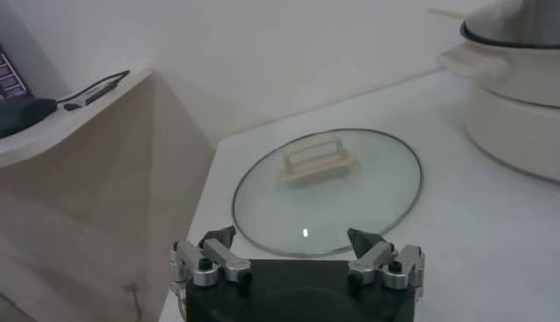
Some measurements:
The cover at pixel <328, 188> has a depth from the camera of 41 cm.
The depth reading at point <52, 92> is 61 cm.
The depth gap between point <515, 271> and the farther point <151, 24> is 30 cm.
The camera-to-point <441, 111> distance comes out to 48 cm.
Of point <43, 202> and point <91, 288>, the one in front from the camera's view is point <43, 202>.
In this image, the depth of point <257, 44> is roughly 57 cm.
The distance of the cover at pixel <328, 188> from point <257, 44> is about 34 cm.
